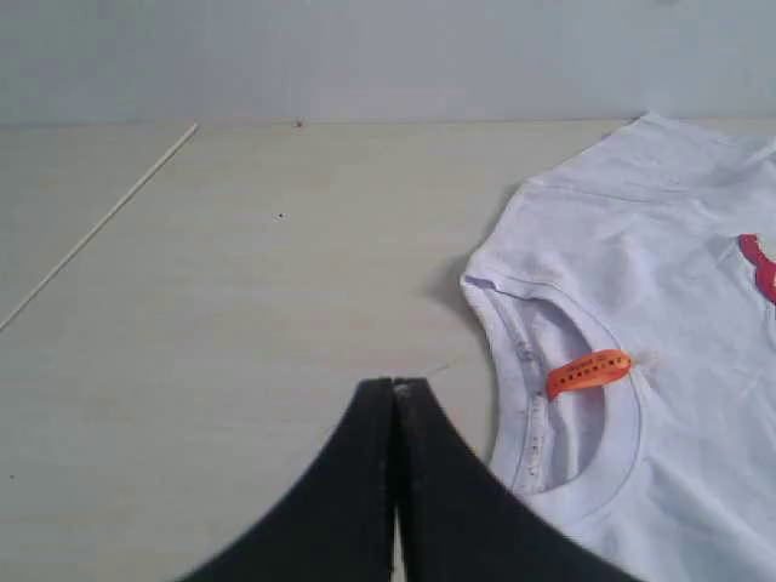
Input: What lateral offset separates the white T-shirt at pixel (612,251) from the gripper's fingertips (metres)?
Output: right: 0.167
Input: If I wanted my jaws lined up with the orange neck tag, how far would I slide sideways (metres)?
Output: right: 0.121
Input: Give me the depth of the orange neck tag. Use metres.
Output: 0.337
Input: Would a 0.2 m advance of the TCP along its approach vector fall short of the white T-shirt? (Y/N)
Output: Y
